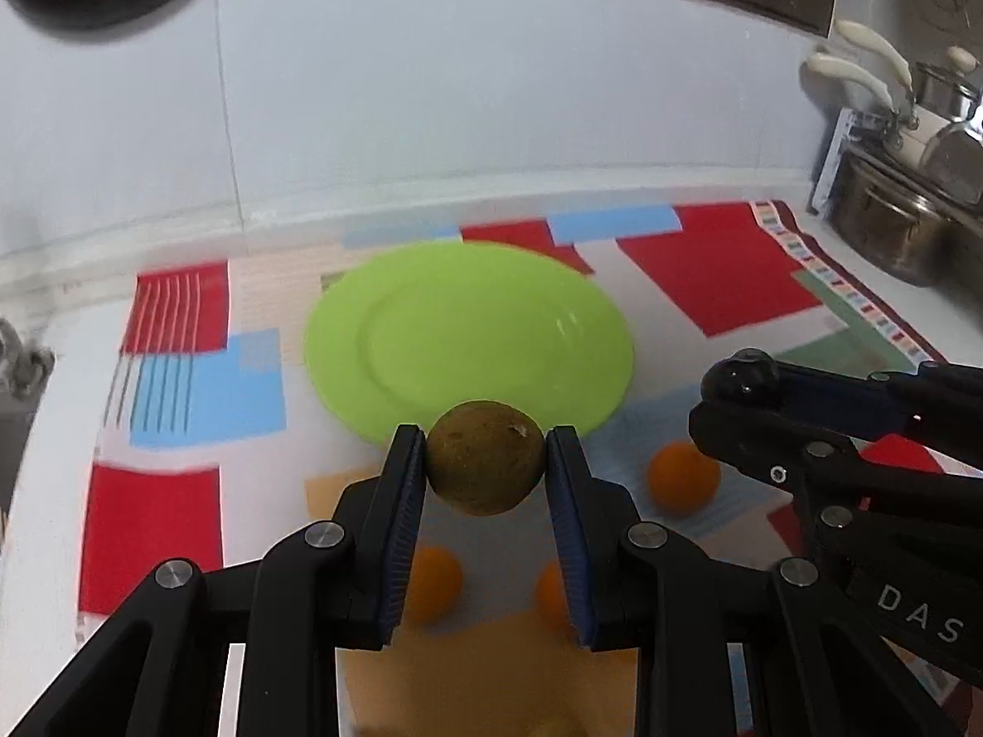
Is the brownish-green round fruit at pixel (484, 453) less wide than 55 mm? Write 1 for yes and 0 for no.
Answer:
1
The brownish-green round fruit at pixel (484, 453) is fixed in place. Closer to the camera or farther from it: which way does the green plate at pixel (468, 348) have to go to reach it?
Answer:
closer
